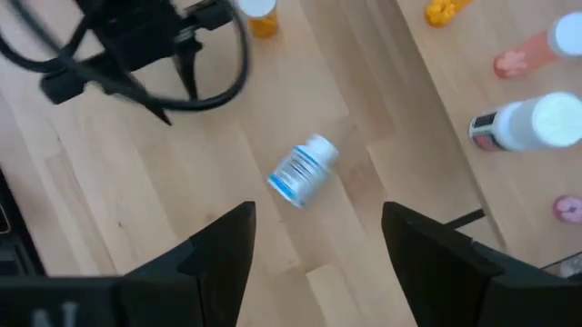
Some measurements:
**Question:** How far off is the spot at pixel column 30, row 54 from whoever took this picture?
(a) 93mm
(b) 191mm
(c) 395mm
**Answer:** (c) 395mm

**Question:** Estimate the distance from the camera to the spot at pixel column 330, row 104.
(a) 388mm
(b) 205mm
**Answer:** (a) 388mm

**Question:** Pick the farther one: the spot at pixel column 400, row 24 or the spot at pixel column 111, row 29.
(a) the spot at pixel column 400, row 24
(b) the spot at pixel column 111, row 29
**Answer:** (a) the spot at pixel column 400, row 24

